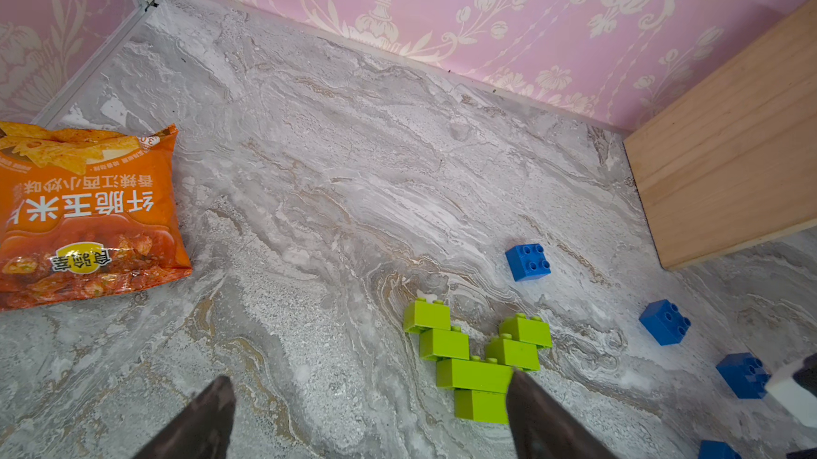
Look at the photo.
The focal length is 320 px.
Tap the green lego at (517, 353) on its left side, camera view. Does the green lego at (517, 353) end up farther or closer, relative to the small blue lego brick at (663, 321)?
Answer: closer
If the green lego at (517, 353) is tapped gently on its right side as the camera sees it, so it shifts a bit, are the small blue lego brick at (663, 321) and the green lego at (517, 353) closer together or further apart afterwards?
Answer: further apart
